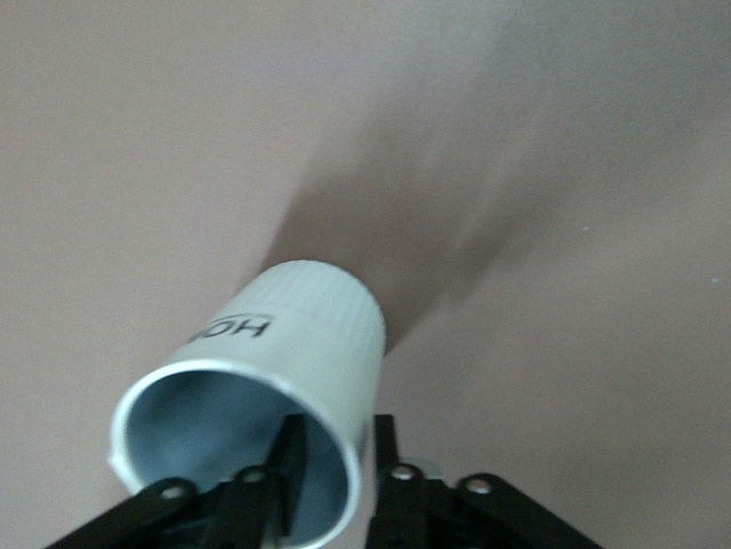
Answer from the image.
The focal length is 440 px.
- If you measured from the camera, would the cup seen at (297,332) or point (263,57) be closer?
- the cup seen at (297,332)
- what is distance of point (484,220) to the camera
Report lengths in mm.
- Roughly 194 millimetres from the viewpoint.
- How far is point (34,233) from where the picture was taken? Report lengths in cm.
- The depth is 23 centimetres.
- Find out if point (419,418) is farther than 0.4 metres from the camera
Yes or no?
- No
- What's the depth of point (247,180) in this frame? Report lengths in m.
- The camera is 0.20 metres from point (247,180).
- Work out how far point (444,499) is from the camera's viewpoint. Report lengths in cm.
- The depth is 11 centimetres.
